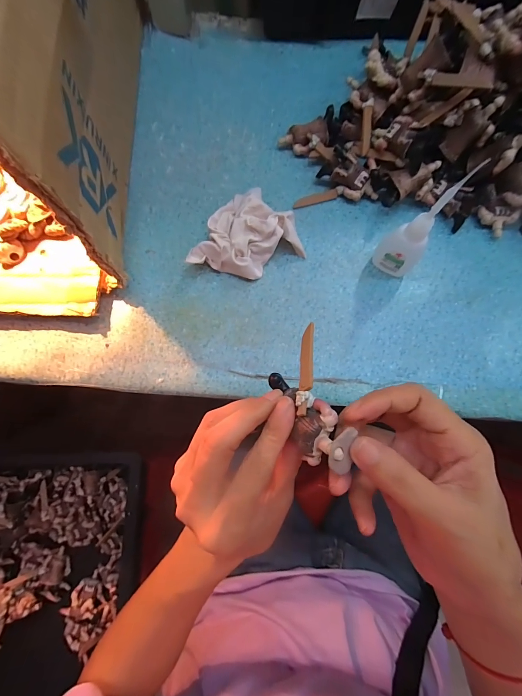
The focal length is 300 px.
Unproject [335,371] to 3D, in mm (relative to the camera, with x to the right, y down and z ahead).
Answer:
(64, 20, 261)

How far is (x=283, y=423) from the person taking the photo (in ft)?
0.545

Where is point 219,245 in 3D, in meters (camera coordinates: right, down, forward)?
(-0.035, -0.088, 0.259)

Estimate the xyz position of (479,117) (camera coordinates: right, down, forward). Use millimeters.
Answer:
(180, -190, 249)

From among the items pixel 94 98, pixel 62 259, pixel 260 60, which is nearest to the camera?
pixel 94 98

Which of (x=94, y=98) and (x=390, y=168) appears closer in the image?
(x=94, y=98)

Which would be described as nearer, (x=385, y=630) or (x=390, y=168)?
(x=390, y=168)

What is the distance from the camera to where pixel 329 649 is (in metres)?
0.312

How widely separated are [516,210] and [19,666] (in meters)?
0.953

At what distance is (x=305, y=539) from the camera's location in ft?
1.405

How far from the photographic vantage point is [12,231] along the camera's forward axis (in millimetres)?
258

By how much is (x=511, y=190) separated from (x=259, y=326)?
25.9cm

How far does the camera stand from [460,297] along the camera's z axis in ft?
0.904

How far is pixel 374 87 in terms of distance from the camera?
27.8 cm

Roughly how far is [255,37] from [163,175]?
0.205 meters

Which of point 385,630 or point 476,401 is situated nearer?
point 476,401

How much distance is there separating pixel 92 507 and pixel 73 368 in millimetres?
338

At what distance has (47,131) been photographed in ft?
0.541

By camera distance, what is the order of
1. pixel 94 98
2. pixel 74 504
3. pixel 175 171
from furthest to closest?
pixel 74 504
pixel 175 171
pixel 94 98

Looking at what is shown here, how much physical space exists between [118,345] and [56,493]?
388 millimetres

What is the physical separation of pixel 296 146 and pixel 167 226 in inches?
5.91

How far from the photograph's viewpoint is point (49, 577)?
470 mm

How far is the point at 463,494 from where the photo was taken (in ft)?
0.482
